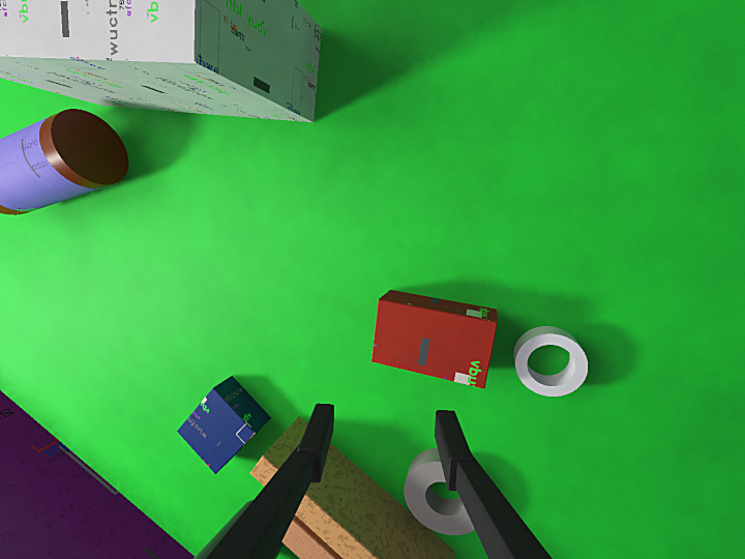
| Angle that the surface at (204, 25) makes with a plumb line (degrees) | 0 degrees |
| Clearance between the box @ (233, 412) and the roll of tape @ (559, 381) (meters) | 0.24 metres |
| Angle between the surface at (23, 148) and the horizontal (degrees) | 7 degrees |
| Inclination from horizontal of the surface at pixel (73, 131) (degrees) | 90 degrees |
